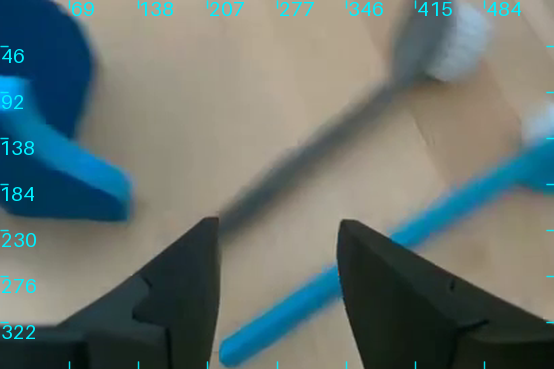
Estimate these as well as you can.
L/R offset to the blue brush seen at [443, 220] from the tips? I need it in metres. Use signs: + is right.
0.079

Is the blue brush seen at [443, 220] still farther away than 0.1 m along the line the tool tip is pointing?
no

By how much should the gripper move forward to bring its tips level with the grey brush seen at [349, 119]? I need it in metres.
0.117

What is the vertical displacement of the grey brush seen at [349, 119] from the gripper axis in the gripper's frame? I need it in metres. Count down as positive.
-0.003

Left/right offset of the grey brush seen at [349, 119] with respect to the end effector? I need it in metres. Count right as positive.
0.044

